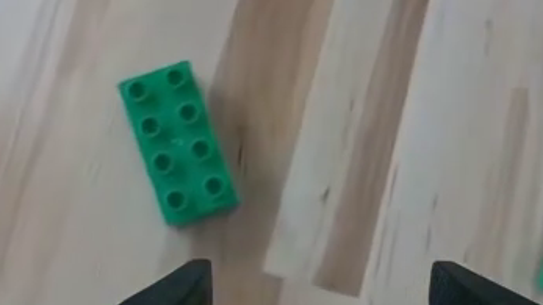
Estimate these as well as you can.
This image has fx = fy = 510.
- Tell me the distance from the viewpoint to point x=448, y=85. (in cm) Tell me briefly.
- Depth: 23.8 centimetres.
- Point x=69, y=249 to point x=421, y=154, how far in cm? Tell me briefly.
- Just about 16.2 centimetres.
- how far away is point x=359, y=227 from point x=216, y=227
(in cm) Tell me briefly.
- Around 6.3 centimetres.
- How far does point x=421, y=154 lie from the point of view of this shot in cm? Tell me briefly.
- Somewhere near 23.1 centimetres.
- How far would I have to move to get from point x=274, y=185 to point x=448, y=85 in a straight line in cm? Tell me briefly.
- Close to 9.4 centimetres.
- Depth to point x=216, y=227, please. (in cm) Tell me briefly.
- Point x=216, y=227 sits about 22.2 centimetres away.
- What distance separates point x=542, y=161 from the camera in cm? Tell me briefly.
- It's about 23.1 centimetres away.
